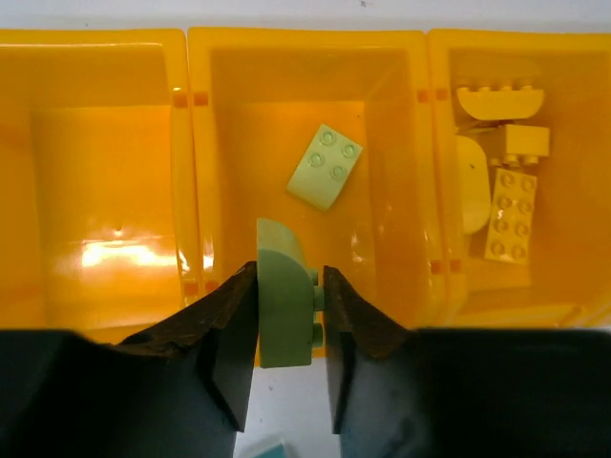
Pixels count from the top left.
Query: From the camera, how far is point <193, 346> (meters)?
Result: 0.067 m
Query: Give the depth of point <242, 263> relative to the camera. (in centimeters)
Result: 24.5 cm
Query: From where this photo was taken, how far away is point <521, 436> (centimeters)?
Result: 2.8 cm
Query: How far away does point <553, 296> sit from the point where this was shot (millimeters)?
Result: 249 mm
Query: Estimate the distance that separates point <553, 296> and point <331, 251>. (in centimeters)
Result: 15.2 cm
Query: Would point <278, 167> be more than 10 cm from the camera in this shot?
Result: Yes
